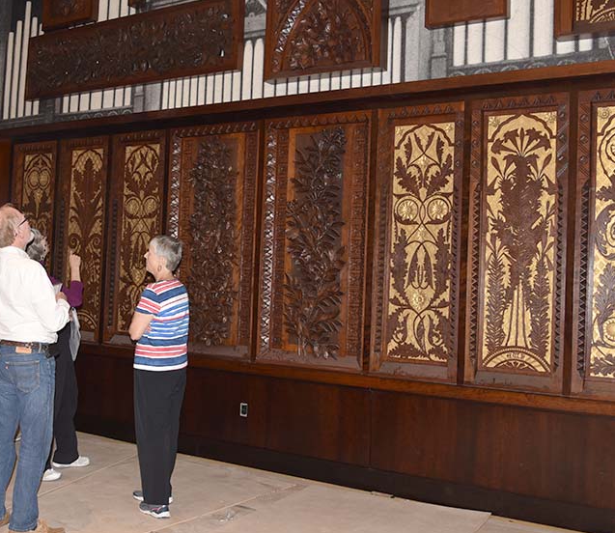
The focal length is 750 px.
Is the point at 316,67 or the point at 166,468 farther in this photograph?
the point at 316,67

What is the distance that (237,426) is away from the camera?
211 inches

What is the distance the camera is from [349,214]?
497cm

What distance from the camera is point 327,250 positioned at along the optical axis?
16.5ft

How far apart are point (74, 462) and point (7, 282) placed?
198cm

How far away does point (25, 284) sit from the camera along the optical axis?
3.49 metres

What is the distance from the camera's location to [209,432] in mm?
5503

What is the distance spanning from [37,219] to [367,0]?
138 inches

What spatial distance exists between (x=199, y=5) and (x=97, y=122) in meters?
1.29

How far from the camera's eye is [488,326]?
4.46 m

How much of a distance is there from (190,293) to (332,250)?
1237 mm

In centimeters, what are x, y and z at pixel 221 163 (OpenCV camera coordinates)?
(-64, -76, 557)

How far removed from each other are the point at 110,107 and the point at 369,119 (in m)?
2.52

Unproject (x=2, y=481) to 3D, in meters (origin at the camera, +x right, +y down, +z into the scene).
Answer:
(-1.46, 1.03, 3.63)

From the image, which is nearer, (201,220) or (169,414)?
(169,414)

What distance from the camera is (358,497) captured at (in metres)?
4.60

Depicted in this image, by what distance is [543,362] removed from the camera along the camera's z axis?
4291mm

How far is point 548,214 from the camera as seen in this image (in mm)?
4311

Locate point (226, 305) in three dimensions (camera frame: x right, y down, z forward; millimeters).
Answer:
(-589, 284, 5482)

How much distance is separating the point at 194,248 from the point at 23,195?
82.7 inches

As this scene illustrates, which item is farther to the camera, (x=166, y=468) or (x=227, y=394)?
(x=227, y=394)
